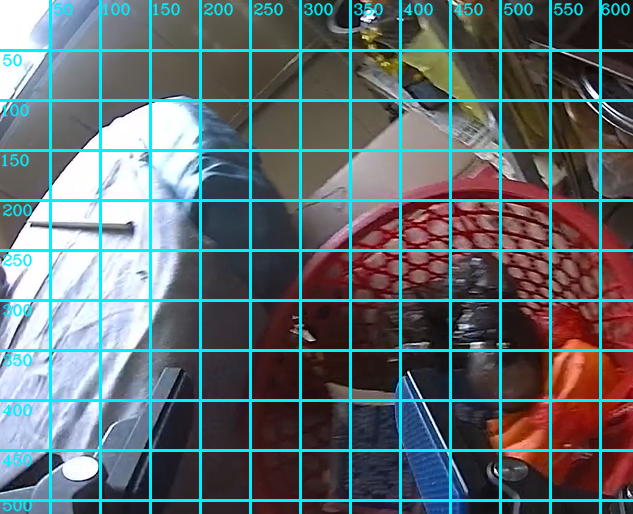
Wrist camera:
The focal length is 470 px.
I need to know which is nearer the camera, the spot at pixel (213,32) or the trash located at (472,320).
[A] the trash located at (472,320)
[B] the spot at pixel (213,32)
A
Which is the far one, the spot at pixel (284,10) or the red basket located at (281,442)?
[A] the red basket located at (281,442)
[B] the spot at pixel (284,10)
B
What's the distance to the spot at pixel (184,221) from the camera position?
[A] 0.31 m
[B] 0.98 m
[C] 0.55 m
A
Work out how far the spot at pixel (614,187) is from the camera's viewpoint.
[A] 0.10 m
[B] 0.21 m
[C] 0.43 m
C
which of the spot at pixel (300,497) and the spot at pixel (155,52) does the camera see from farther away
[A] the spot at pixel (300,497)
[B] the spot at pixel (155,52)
B
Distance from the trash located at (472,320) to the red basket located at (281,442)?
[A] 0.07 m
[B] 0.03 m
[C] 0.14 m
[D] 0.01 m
C
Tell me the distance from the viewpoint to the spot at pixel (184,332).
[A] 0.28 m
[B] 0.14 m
A
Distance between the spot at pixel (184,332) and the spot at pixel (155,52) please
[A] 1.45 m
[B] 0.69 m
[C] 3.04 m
A
